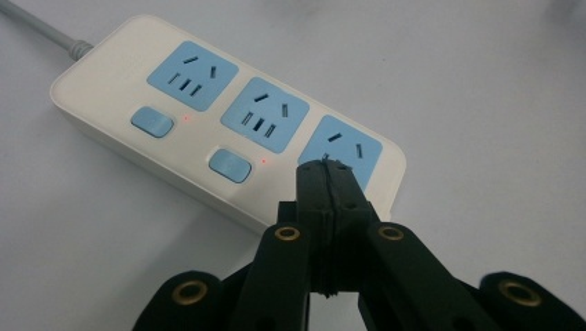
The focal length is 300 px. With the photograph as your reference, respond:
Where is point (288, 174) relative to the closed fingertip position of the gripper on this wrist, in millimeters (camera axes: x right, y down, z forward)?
(-12, -3, 26)

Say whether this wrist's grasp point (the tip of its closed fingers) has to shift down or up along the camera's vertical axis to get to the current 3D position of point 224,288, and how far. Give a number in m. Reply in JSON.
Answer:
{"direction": "down", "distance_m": 0.017}

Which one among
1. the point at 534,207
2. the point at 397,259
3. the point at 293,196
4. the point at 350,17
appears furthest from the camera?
the point at 350,17

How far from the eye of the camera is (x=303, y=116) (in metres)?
0.152

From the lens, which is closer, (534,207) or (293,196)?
(293,196)

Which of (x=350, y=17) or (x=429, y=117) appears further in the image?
(x=350, y=17)

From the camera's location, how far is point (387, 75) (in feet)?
0.693

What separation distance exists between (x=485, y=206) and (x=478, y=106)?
0.075 meters

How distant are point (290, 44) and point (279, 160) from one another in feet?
0.348

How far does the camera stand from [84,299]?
0.429 feet

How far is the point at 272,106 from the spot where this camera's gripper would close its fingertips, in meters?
0.057

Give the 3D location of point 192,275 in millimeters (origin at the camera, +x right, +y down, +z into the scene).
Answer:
(-20, 22, 61)

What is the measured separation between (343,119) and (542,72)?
0.653 feet

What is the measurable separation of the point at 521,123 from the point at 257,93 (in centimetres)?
19.2

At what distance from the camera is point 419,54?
0.737 ft

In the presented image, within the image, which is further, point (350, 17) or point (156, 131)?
point (350, 17)

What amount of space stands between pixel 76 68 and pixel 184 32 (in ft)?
0.181

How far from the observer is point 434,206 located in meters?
0.176

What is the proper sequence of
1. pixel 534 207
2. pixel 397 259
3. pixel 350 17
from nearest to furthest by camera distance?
pixel 397 259
pixel 534 207
pixel 350 17

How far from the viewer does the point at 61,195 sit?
146 mm

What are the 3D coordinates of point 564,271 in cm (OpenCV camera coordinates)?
(15.7, 6.1, 17.3)

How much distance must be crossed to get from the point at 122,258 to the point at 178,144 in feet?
0.197

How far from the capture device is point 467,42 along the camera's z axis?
23.9 centimetres

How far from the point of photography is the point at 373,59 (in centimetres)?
21.5

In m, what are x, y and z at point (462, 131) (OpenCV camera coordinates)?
(0.114, -0.023, 0.202)

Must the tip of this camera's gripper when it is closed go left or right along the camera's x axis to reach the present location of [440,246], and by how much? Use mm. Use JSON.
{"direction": "right", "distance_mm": 73}

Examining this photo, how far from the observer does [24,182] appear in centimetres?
14.6
